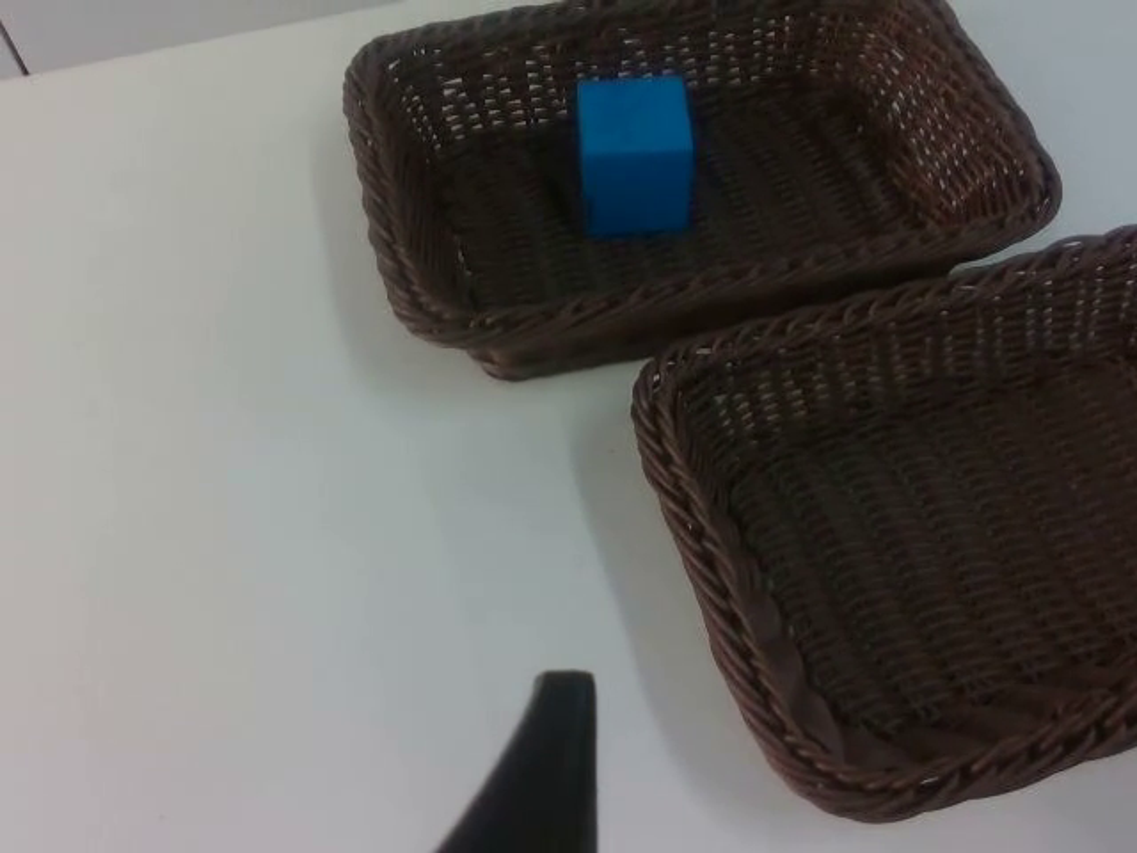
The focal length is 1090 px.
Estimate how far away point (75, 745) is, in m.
0.411
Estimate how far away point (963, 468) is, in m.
0.459
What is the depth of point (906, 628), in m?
0.421
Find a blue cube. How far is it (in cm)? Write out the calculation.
Pixel: (636, 141)
Edge pixels: (632, 80), (642, 233)
Span in the image = √((642 - 632)² + (233 - 80)²) = 153 px
True span ≈ 6.8 cm
Depth = focal length · true span / span in the image = 1090 · 6.8 / 153 = 48.4 cm
